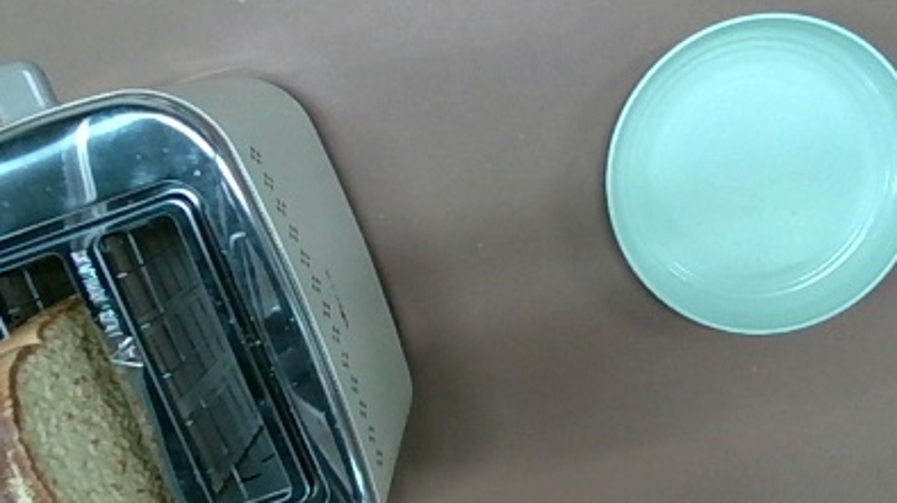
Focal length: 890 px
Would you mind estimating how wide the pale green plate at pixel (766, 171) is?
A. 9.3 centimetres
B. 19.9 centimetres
B
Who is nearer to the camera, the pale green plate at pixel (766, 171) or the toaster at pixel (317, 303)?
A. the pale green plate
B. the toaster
B
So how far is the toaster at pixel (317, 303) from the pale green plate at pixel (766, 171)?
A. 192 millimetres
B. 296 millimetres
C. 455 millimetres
B
